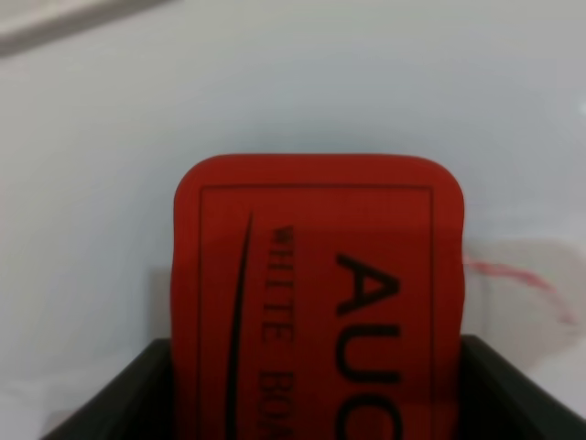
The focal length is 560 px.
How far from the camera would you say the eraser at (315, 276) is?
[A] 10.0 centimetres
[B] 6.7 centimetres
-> A
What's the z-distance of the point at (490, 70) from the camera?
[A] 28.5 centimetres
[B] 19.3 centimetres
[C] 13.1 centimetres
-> C
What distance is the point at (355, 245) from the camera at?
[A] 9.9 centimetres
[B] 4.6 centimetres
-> A
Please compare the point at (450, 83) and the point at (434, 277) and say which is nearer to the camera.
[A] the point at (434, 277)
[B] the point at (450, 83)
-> A
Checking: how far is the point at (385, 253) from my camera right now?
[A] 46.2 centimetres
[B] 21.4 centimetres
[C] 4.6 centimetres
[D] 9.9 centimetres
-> D
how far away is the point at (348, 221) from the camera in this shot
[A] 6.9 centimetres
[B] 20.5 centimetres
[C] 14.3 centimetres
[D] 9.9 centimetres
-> D
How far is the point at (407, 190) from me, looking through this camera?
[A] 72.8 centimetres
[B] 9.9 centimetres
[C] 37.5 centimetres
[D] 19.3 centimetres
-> B
